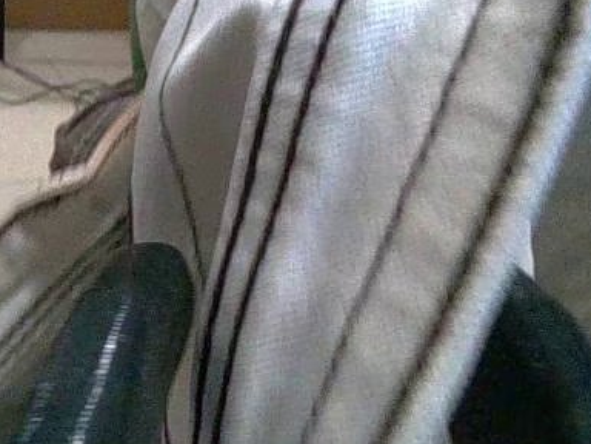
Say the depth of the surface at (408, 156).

About 7.8 centimeters

